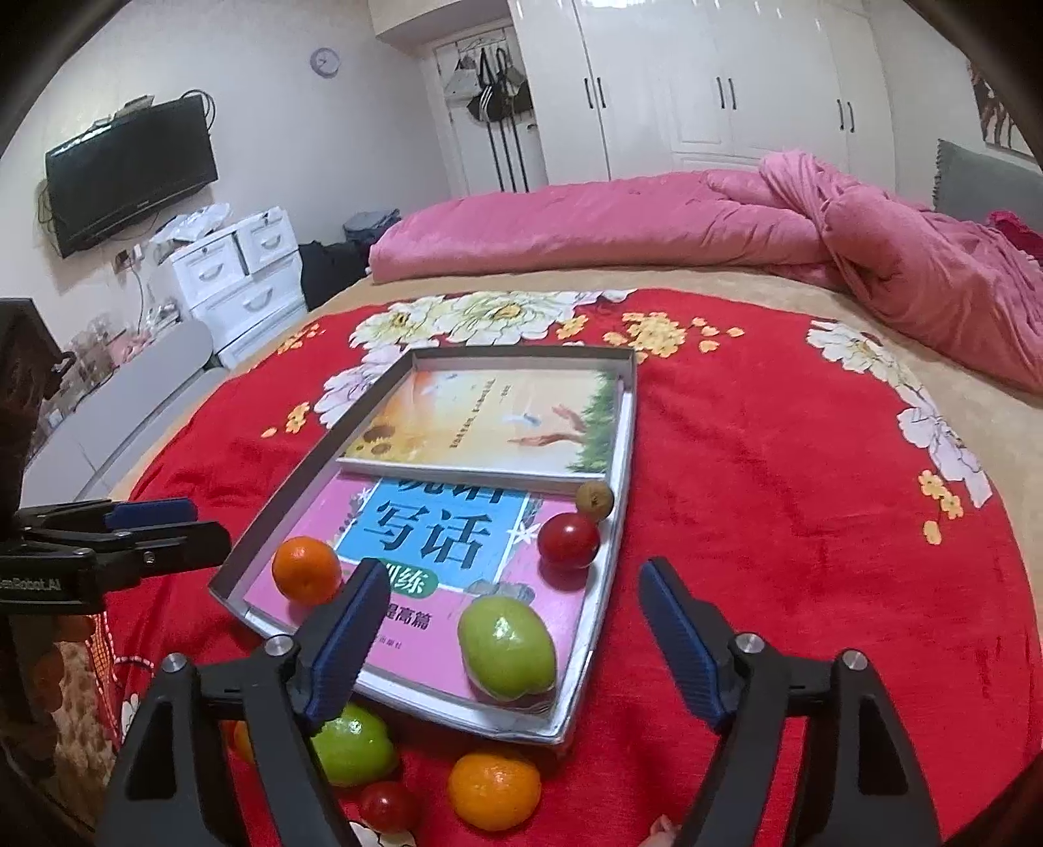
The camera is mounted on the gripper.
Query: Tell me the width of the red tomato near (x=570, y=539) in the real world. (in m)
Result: 0.033 metres
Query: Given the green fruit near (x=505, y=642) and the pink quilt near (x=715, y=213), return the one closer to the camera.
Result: the green fruit
